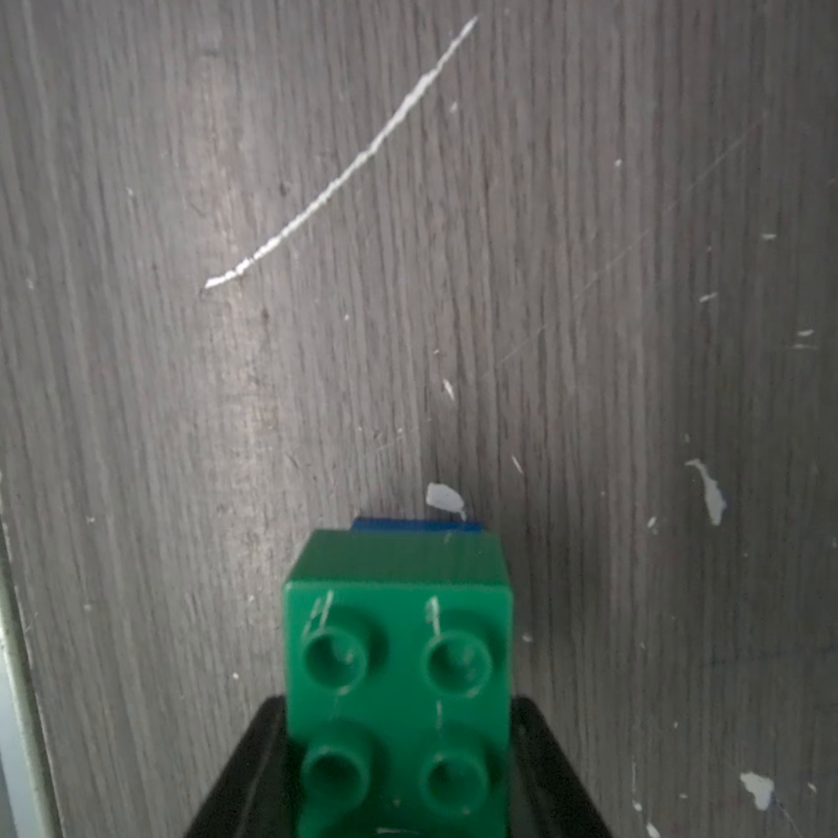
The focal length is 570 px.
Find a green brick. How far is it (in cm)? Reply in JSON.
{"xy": [396, 603], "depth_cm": 7.7}
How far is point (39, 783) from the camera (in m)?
0.161
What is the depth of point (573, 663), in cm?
13.8
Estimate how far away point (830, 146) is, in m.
0.115
